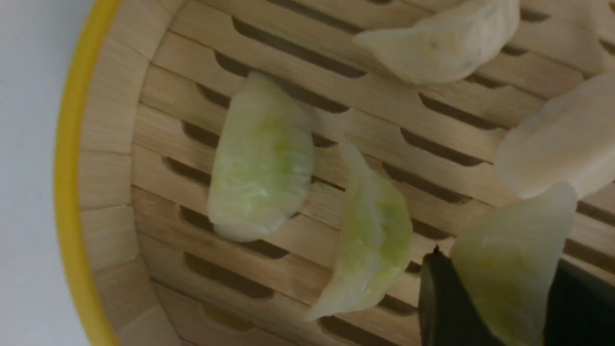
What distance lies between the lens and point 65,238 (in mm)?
118

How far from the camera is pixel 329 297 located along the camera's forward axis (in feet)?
0.45

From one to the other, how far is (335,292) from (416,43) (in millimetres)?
82

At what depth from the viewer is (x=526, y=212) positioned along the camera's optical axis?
10.1 cm

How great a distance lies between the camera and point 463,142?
0.489 feet

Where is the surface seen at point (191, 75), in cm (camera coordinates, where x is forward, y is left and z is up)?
(15.3, 4.4, 3.7)

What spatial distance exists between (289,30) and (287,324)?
10.1cm

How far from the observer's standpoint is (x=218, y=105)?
6.05 inches

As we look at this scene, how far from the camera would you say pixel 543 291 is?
9.7cm

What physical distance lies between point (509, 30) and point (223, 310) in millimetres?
131

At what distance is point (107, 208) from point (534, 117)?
13.8 cm

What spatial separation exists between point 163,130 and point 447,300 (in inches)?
4.34

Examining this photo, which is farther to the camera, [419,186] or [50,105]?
[50,105]

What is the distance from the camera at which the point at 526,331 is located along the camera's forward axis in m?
0.10

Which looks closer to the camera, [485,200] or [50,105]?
[485,200]

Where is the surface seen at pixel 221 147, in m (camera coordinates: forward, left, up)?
(0.131, 0.029, 0.010)

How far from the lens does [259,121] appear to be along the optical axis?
135 millimetres

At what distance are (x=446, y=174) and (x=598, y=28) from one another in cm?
7.1

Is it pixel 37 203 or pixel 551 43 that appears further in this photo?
pixel 37 203

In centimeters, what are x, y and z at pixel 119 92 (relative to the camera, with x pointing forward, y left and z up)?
(14.0, 6.3, 2.8)

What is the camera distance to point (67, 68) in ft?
0.61
